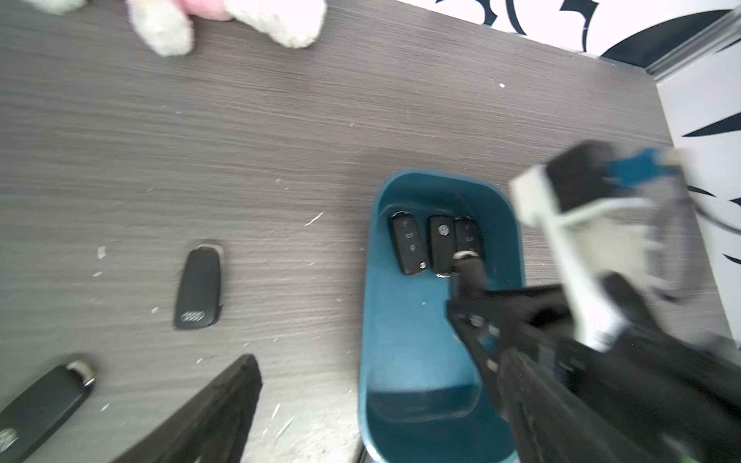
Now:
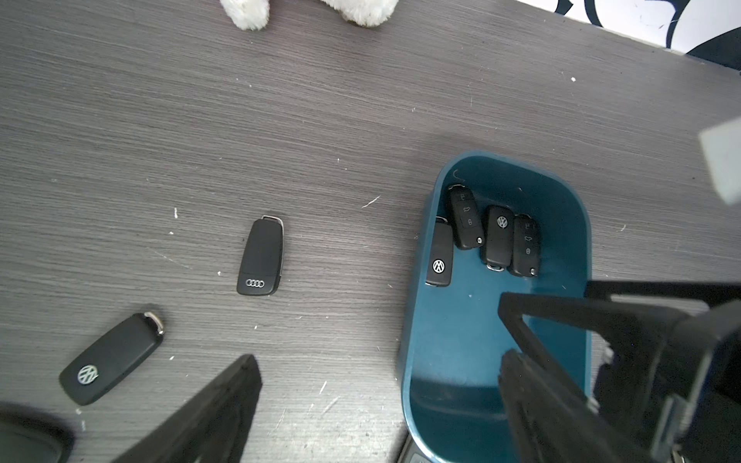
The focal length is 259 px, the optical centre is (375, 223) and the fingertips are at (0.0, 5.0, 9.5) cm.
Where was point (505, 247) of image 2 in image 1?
[449, 252]
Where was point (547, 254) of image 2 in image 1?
[489, 255]
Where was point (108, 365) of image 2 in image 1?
[28, 426]
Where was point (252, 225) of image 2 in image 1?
[188, 257]
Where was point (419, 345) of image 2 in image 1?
[374, 358]
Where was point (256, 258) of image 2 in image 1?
[193, 290]
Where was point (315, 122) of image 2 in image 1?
[251, 144]
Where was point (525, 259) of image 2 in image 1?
[469, 261]
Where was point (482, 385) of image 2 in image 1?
[443, 386]
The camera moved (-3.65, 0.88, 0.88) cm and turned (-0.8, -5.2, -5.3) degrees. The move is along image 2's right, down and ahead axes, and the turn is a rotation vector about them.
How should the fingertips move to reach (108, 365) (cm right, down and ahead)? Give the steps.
In image 1: (28, 426)
Lens distortion: small
Corrected for the turn = (28, 426) rotated by (0.8, 5.2, 5.3) degrees = (75, 371)
Disparity in x = 75 - 108 = -33 px
Pixels from centre = 75 - 375 = -300 px
Depth = (focal length * move right - pixels from centre * move ahead) / disparity = (259 * (-3.65) - (-300) * 0.88) / (-33) = (-945.35 - (-264)) / (-33) = -681.35 / (-33) = 20.6 cm
Right of the camera ≈ -21.3 cm
Down from the camera ≈ 10.6 cm
From the fingertips = (right, down, depth) - fingertips = (-21.3, 10.6, 20.6) - (0.0, 5.0, 9.5) = (-21.3, 5.6, 11.1) cm
Would the fingertips close on that exact spot? no
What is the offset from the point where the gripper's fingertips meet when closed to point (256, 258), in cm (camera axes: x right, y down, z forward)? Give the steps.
In image 1: (193, 290)
Lens distortion: small
Corrected for the turn = (193, 290) rotated by (0.8, 5.2, 5.3) degrees = (222, 267)
Disparity in x = 222 - 256 = -34 px
Pixels from centre = 222 - 375 = -153 px
Depth = (focal length * move right - pixels from centre * move ahead) / disparity = (259 * (-3.65) - (-153) * 0.88) / (-34) = (-945.35 - (-134.64)) / (-34) = -810.71 / (-34) = 23.8 cm
Right of the camera ≈ -10.9 cm
Down from the camera ≈ 3.0 cm
From the fingertips = (right, down, depth) - fingertips = (-10.9, 3.0, 23.8) - (0.0, 5.0, 9.5) = (-10.9, -2.0, 14.3) cm
Would the fingertips close on that exact spot? no
